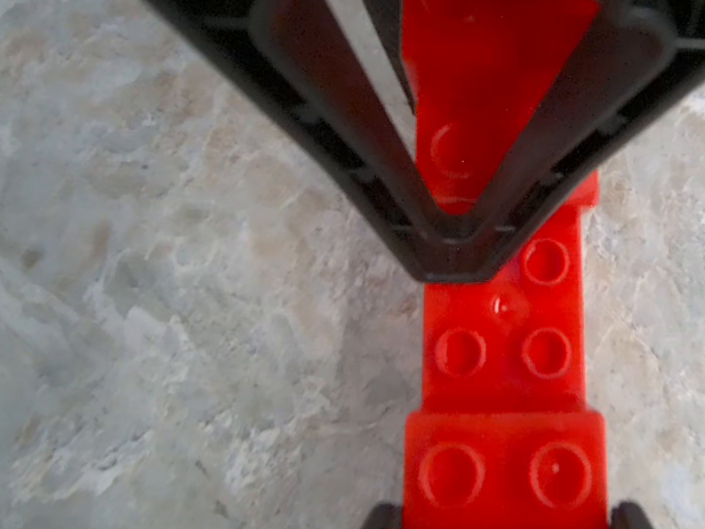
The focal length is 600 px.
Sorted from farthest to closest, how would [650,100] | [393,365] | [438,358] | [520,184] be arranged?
[393,365], [438,358], [520,184], [650,100]

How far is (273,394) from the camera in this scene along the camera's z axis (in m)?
0.163

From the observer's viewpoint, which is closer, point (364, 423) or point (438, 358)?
point (438, 358)

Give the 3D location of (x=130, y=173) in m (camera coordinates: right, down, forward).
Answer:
(-0.056, -0.024, 0.177)

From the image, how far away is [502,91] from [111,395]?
122mm

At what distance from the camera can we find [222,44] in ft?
0.188

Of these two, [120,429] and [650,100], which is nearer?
[650,100]

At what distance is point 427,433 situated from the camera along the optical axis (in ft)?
0.304

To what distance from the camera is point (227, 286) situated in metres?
0.168

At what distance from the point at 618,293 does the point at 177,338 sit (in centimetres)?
11.2

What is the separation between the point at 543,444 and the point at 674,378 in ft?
0.241

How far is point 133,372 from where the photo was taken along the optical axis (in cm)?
17.1

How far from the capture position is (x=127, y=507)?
168mm

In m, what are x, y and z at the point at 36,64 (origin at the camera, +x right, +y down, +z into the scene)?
(-0.083, -0.053, 0.187)

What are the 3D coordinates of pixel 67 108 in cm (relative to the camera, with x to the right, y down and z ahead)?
(-7.4, -4.1, 18.3)

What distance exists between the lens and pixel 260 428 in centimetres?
16.3

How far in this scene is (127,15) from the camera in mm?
183

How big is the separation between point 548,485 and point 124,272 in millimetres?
125

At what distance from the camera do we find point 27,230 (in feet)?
0.596

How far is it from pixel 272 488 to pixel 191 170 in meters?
0.079

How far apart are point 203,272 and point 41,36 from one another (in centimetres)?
7.9

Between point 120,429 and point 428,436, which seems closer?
point 428,436

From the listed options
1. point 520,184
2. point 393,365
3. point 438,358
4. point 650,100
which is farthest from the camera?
point 393,365
